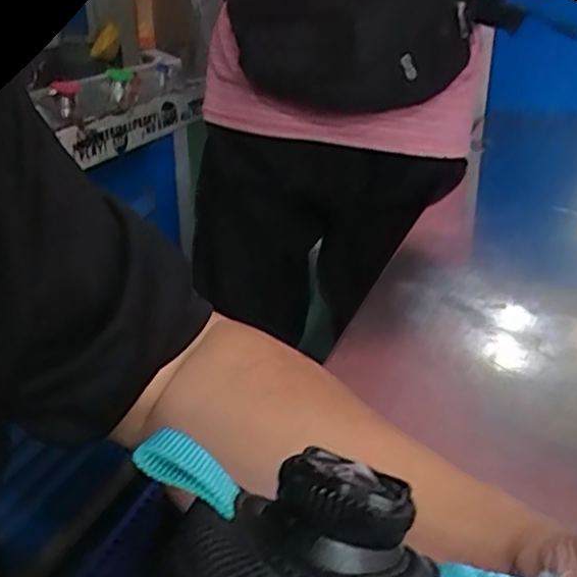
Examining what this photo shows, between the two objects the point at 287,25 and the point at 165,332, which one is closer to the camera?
the point at 165,332

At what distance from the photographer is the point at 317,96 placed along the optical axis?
72.3cm

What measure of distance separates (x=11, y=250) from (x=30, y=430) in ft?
0.305

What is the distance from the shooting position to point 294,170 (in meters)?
0.798

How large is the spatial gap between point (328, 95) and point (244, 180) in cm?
14.1

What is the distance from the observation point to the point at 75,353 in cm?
27.6

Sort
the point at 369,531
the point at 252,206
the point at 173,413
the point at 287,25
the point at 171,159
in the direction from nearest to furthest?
the point at 369,531 → the point at 173,413 → the point at 287,25 → the point at 252,206 → the point at 171,159

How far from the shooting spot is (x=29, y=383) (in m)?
0.271

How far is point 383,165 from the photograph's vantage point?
0.808m

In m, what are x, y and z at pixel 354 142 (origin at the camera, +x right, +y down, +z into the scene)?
(0.078, -0.174, 0.792)

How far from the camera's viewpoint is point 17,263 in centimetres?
24.9

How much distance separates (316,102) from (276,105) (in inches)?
1.84

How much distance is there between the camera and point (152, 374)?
0.314 metres

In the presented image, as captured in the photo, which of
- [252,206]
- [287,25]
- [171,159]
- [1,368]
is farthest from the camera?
[171,159]

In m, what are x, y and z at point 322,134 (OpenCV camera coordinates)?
(0.040, -0.180, 0.775)

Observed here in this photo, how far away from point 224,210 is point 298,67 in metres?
0.201

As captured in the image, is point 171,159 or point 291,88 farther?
point 171,159

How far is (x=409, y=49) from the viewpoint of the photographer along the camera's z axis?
648 mm

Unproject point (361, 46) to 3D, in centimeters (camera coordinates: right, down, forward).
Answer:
(7.6, -25.1, 69.1)

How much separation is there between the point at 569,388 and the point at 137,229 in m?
1.062

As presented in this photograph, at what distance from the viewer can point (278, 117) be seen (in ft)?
2.504

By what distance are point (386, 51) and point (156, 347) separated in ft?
1.565

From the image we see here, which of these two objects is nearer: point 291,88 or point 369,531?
point 369,531
